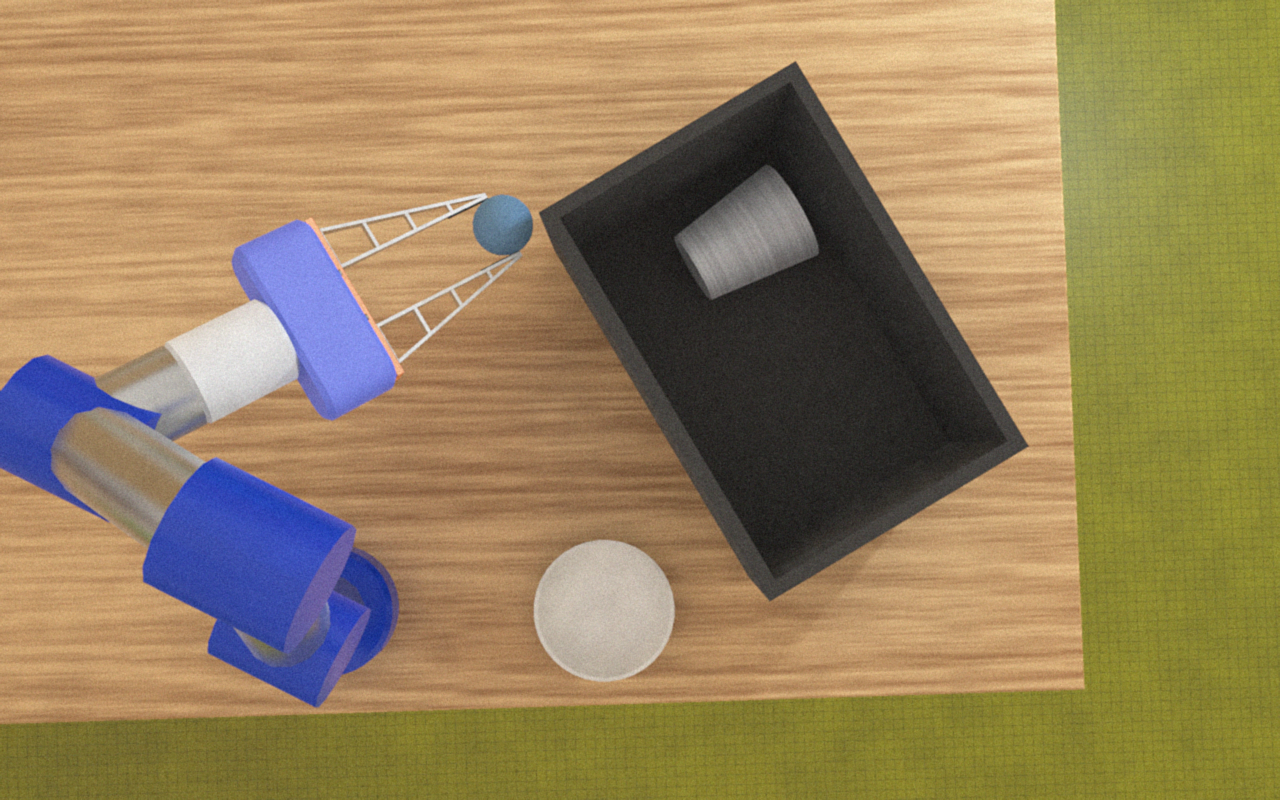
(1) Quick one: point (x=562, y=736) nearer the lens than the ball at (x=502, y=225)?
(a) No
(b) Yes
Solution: (a) No
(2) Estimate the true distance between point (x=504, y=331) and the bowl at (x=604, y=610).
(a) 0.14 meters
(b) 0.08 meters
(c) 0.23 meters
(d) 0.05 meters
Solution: (c) 0.23 meters
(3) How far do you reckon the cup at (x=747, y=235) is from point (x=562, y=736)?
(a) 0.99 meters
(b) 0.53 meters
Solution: (a) 0.99 meters
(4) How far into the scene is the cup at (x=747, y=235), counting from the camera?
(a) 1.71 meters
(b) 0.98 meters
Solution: (b) 0.98 meters
